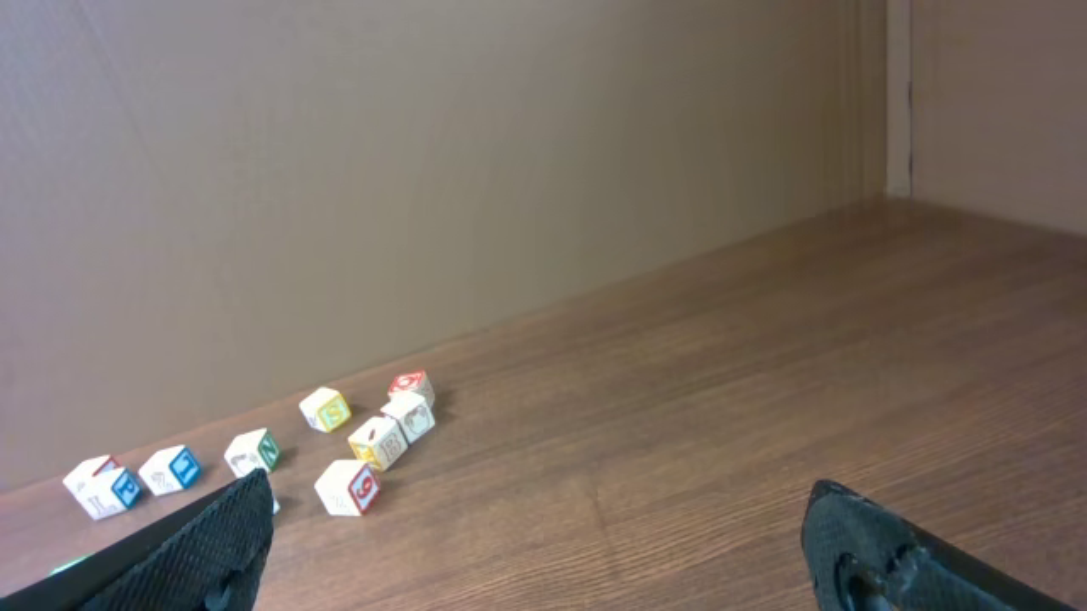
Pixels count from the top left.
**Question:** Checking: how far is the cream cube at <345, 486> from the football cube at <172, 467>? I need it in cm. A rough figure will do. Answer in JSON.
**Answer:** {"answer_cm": 22}

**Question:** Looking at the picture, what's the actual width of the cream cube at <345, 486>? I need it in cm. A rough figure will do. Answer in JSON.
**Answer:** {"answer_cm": 5}

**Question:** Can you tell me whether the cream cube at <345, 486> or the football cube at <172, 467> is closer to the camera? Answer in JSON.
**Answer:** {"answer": "cream cube"}

